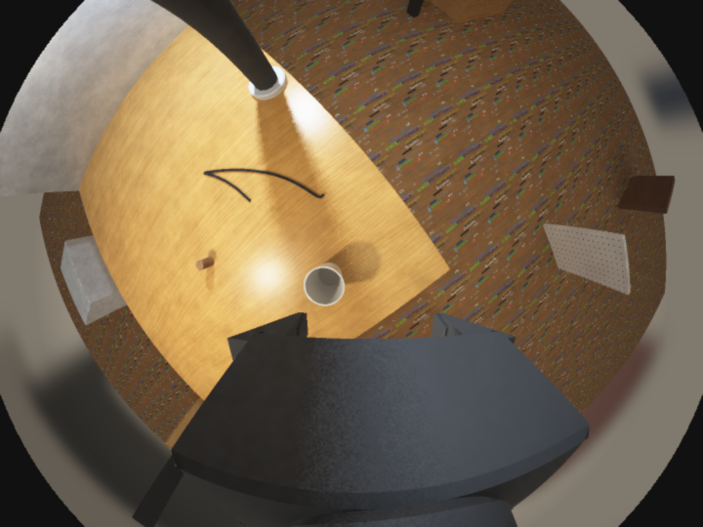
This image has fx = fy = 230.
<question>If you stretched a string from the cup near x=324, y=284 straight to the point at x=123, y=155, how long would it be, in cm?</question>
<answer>78.8 cm.</answer>
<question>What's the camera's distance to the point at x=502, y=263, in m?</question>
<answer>1.428 m.</answer>
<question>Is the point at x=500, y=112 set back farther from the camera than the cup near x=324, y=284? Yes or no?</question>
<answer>Yes.</answer>
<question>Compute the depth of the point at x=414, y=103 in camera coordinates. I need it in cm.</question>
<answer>122.6 cm.</answer>
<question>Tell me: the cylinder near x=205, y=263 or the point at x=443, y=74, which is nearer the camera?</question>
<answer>The cylinder near x=205, y=263.</answer>
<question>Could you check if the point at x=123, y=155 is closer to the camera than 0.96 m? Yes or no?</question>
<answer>Yes.</answer>
